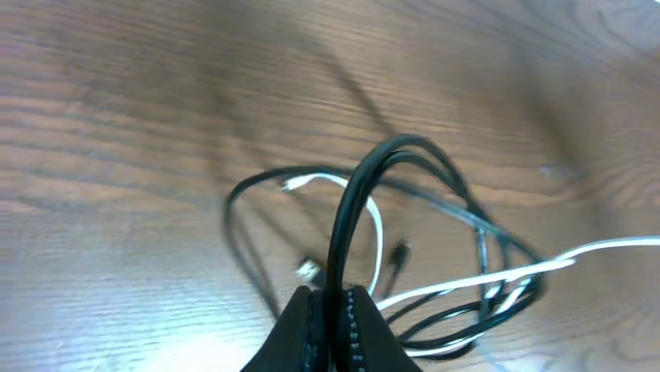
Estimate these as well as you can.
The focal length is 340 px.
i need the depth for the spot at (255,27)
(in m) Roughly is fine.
0.26 meters
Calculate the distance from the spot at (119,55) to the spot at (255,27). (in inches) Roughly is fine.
4 inches
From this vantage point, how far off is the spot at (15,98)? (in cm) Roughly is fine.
20 centimeters
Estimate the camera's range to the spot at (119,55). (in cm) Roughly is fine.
22 centimeters
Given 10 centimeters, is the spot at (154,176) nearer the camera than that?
no
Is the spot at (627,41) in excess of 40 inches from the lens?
no
